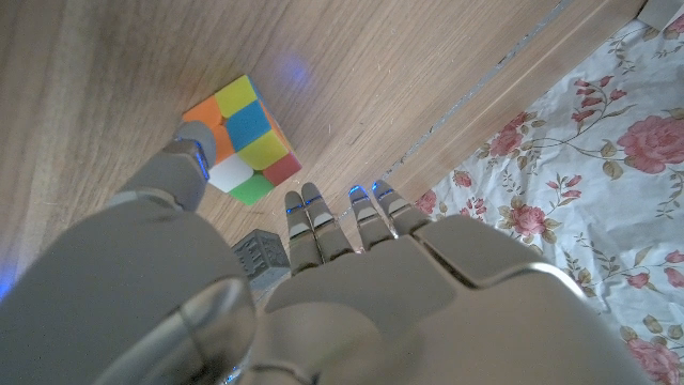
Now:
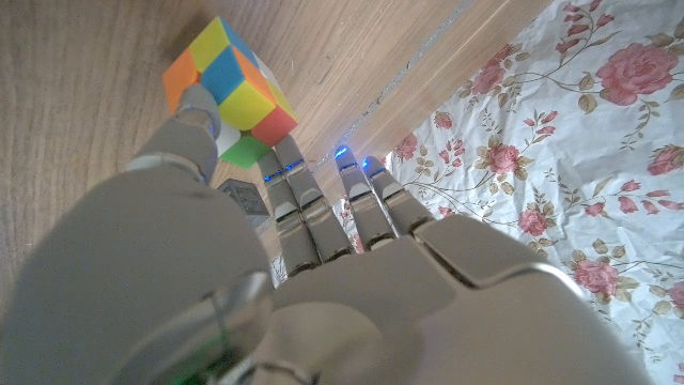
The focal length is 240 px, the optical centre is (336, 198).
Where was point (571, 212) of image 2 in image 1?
[611, 281]
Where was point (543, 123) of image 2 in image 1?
[567, 186]
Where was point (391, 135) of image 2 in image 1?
[411, 191]
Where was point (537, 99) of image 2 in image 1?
[558, 163]
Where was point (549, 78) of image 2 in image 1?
[569, 144]
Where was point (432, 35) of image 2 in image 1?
[454, 105]
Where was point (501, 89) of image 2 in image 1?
[520, 152]
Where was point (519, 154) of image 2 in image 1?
[545, 216]
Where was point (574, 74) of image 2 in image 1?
[594, 141]
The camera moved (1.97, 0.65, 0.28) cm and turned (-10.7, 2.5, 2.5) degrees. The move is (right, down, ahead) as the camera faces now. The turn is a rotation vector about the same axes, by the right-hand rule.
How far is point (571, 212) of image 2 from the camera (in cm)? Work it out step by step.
In image 1: (611, 281)
Lens distortion: small
Corrected for the turn = (611, 281) rotated by (10.7, -2.5, -2.5) degrees = (580, 220)
Shift in x = 580 − 571 = 9 px, too small to triangulate
Depth by eye ≈ 41.8 cm
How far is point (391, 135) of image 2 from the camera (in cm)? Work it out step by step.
In image 1: (411, 191)
Lens distortion: small
Corrected for the turn = (411, 191) rotated by (10.7, -2.5, -2.5) degrees = (400, 143)
Shift in x = 400 − 391 = 9 px, too small to triangulate
Depth by eye ≈ 52.3 cm
